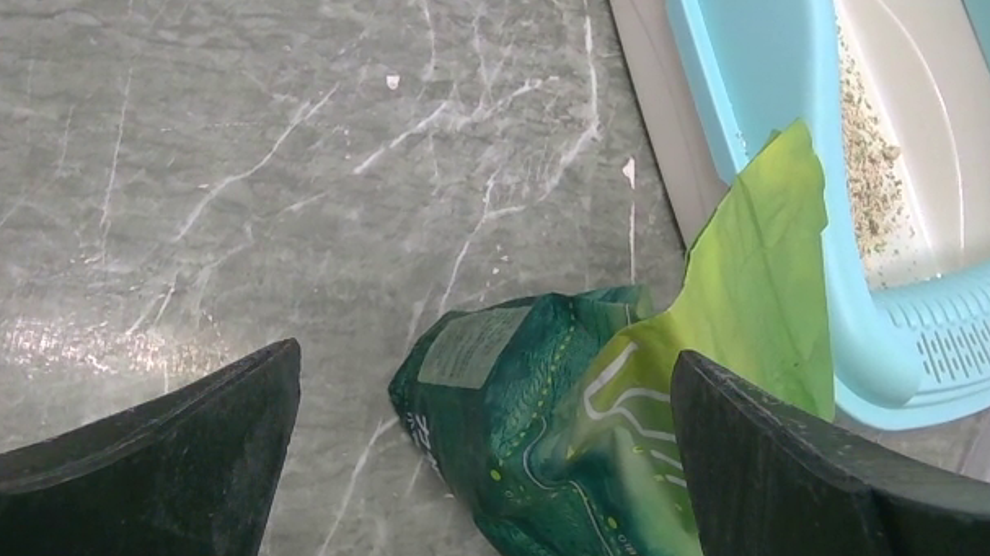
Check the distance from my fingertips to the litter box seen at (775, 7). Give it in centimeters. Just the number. 30.9
